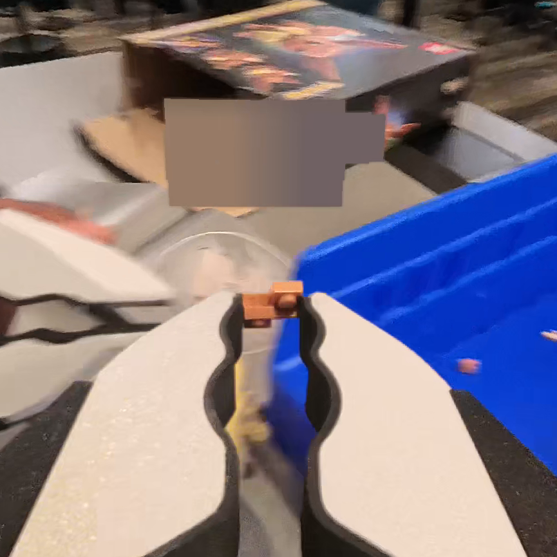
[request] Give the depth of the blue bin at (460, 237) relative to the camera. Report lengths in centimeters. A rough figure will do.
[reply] 25
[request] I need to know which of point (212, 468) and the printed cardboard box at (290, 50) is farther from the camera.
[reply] printed cardboard box at (290, 50)
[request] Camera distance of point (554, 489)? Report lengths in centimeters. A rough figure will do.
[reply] 7
